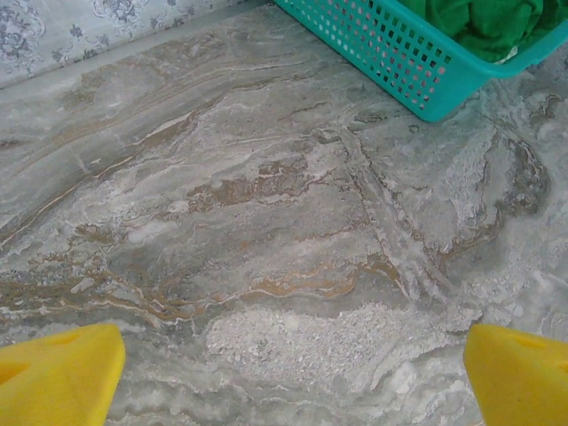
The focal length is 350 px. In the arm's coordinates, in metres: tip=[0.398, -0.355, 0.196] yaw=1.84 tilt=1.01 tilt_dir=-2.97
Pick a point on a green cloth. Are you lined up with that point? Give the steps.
Green cloth: pixel (490, 27)
Going straight down, the gripper lands at: (256, 395)
Offset right in the picture ≈ 0.192 m
Offset up in the picture ≈ 0.294 m
Picture right, in the arm's axes = (cos(yaw), sin(yaw)) = (cos(1.84), sin(1.84)) = (-0.266, 0.964)
Picture up, in the arm's axes = (-sin(yaw), cos(yaw)) = (-0.964, -0.266)
Move = offset right × picture right + offset up × picture up = 0.192 × (-0.266, 0.964) + 0.294 × (-0.964, -0.266) = (-0.334, 0.107) m
Target = tip + move = (0.398, -0.355) + (-0.334, 0.107) = (0.064, -0.248) m
Length of the move = √((-0.334)² + 0.107²) = 0.351 m
Lined up (within 0.02 m)? 0.351 ≥ 0.02, so no
